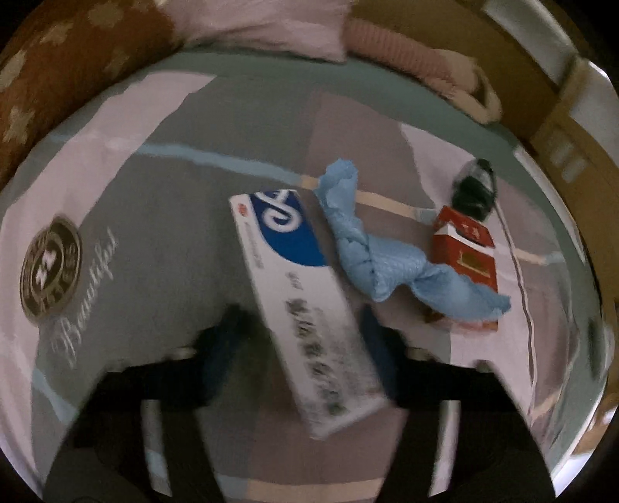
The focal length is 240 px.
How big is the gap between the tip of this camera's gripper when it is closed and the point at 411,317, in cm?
7.4

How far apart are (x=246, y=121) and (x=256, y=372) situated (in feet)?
0.707

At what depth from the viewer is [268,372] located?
0.350 ft

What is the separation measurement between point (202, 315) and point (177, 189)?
9.3 cm

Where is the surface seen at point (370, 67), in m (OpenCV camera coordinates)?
(0.187, -0.484, 0.476)

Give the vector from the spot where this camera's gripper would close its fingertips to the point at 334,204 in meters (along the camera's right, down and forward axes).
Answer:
(0.022, -0.062, 0.015)

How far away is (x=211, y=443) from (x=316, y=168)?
20.1cm

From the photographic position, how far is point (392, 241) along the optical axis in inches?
4.80

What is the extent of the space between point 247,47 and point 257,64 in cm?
13.8

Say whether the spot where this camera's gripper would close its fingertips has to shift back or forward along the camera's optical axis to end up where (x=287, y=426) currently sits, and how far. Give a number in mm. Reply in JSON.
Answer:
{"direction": "back", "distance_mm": 37}

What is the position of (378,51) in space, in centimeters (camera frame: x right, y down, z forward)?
(23.5, -59.1, 49.7)

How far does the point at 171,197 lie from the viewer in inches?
5.72

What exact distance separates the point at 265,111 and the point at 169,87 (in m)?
0.156

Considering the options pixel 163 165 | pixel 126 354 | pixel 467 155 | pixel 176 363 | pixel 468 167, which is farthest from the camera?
pixel 467 155

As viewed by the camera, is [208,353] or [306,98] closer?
[208,353]

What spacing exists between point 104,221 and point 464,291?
0.731 feet

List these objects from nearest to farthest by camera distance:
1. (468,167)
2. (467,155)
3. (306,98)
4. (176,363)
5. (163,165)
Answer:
(176,363)
(163,165)
(468,167)
(306,98)
(467,155)

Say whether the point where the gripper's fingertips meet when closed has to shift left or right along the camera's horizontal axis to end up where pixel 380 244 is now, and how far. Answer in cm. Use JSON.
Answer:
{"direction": "right", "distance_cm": 4.3}

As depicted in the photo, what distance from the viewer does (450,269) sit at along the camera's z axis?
4.07 inches

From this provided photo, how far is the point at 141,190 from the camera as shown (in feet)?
0.466

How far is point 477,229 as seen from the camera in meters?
0.158

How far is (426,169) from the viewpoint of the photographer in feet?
0.771

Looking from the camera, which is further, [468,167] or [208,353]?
[468,167]

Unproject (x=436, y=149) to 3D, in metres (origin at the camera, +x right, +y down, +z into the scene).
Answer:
(0.193, -0.142, 0.276)

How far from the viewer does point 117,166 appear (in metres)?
0.148

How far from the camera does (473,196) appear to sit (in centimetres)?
18.1
